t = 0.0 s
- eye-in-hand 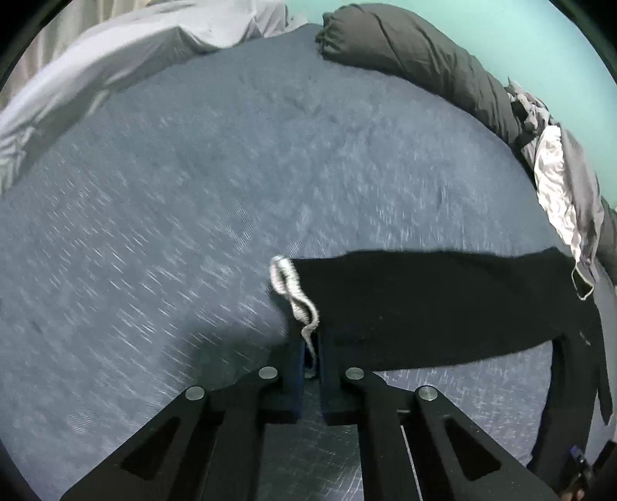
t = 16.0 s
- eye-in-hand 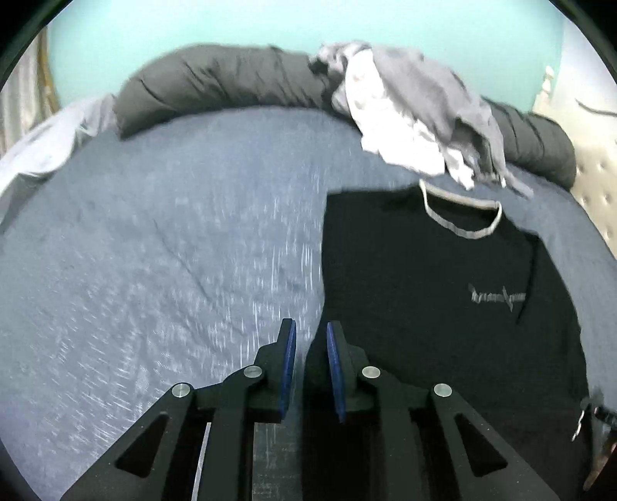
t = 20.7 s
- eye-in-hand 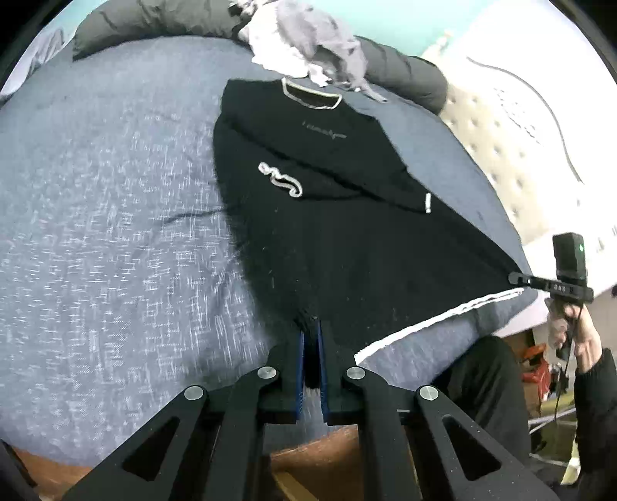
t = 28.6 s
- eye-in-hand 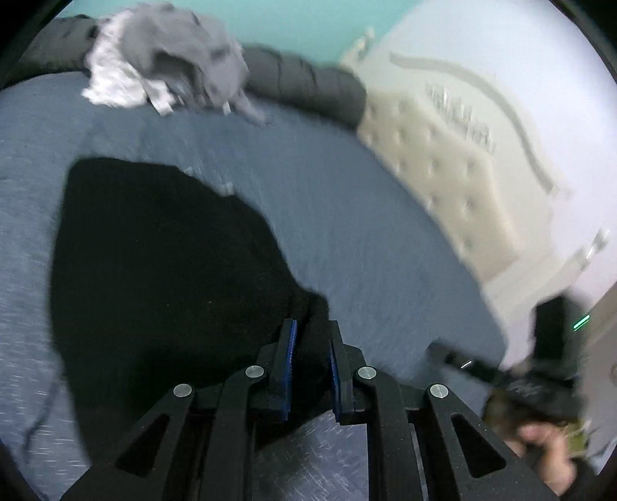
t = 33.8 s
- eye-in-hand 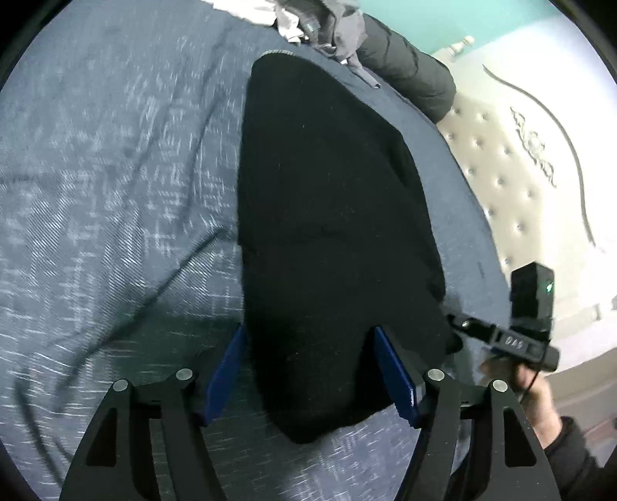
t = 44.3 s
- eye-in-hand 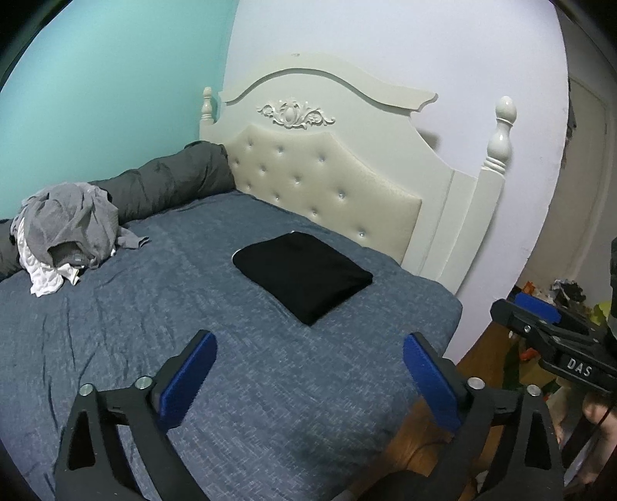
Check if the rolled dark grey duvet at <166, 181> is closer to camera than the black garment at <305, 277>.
no
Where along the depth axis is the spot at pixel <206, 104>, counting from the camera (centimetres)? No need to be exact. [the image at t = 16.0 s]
46
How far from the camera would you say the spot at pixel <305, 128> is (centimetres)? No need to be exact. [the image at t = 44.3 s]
70
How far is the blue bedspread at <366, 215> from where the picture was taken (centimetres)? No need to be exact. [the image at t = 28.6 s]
51
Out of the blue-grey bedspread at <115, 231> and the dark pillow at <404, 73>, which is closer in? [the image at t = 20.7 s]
blue-grey bedspread
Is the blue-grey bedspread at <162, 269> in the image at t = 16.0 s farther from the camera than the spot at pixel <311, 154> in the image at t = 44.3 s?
no
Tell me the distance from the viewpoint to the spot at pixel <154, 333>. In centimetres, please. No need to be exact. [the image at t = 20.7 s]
18
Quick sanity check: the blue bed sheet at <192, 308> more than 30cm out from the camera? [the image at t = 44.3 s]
yes
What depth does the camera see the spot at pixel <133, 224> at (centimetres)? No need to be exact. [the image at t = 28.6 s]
14
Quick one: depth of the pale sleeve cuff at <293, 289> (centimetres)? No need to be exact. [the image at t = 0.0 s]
15
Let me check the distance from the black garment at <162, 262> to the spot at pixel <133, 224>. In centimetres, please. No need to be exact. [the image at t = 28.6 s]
4
